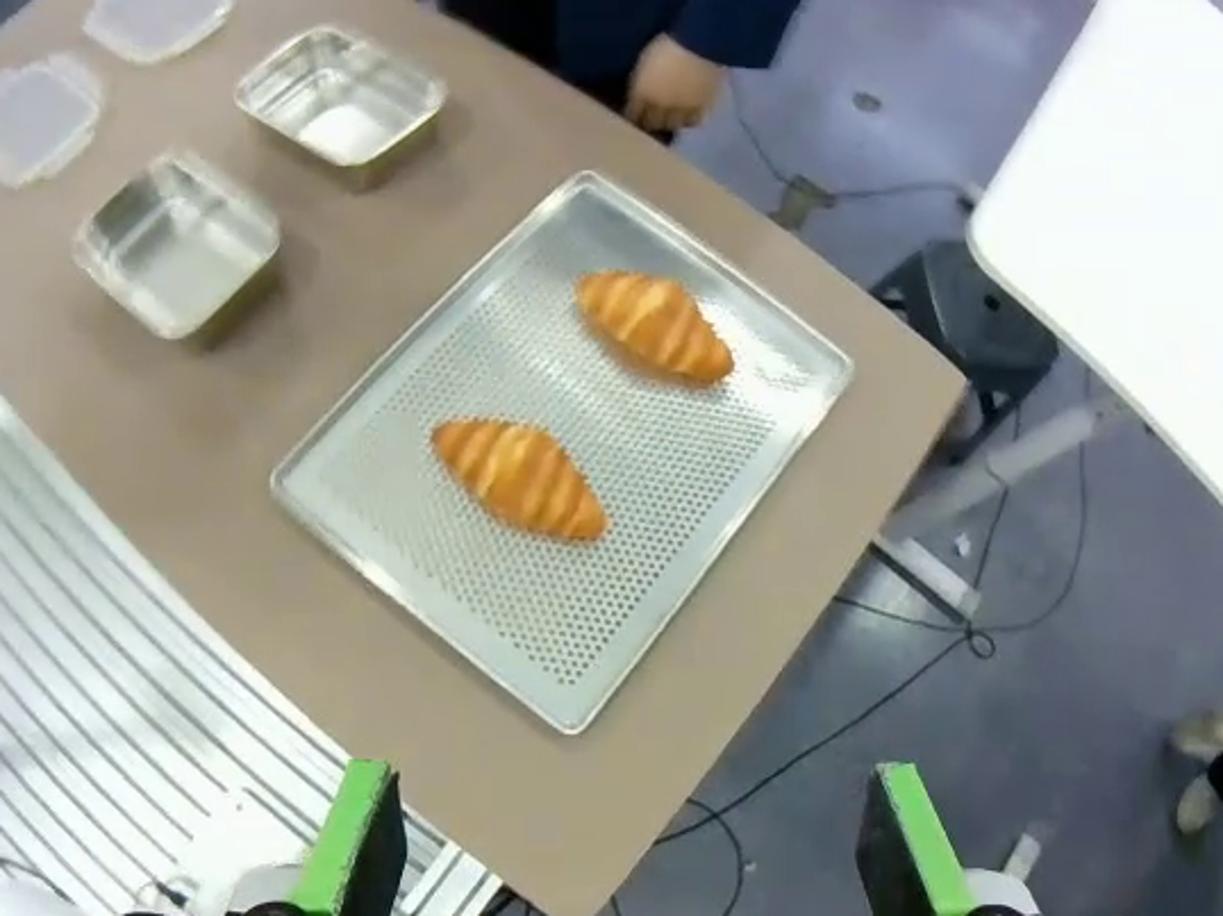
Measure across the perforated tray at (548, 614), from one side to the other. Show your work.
Real size ≈ 31.0 cm
Edges: (421, 319), (714, 553)
Size in pixels = sqrt((714 - 421)^2 + (553 - 319)^2) = 375 px
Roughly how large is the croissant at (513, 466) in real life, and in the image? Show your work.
Real size ≈ 12.7 cm
Edges: (468, 421), (587, 540)
Size in pixels = sqrt((587 - 468)^2 + (540 - 421)^2) = 168 px
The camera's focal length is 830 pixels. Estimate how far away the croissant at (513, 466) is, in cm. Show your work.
Depth = focal length * real size / size in pixels = 830 * 12.7 / 168 = 62.7 cm
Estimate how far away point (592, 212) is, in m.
0.711
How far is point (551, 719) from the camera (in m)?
0.585
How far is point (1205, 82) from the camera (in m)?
1.020
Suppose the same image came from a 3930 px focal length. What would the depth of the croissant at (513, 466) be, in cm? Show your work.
Depth = focal length * real size / size in pixels = 3930 * 12.7 / 168 = 297.1 cm
